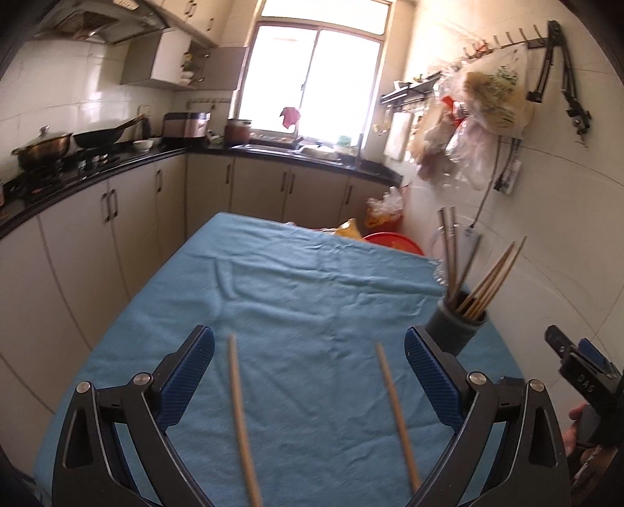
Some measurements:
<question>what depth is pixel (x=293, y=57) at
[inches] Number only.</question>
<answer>59.6</answer>
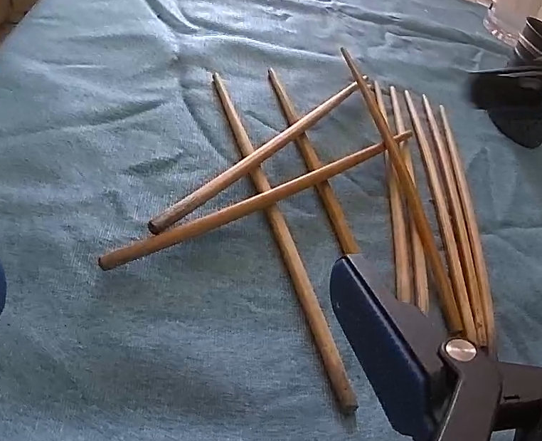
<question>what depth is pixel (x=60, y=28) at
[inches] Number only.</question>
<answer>11.9</answer>
